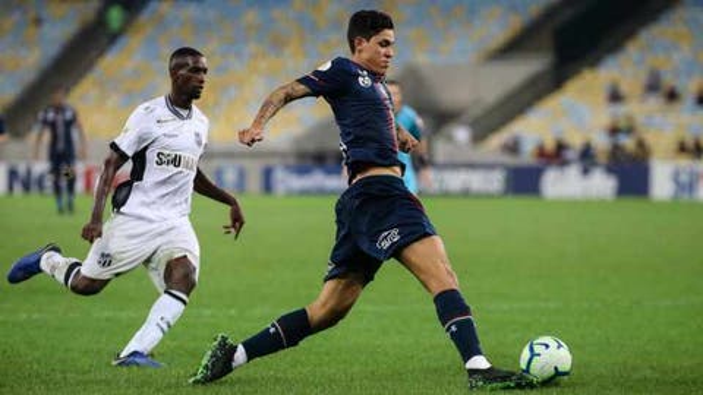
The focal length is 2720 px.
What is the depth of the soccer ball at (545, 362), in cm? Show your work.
Opposite edges: (518, 359), (573, 359)
Physical span ≈ 31.4 cm
Span in pixels = 573 - 518 = 55 px
Distance from the camera = focal length × physical span / span in pixels = 2720 × 31.4 / 55 = 1552.9 cm
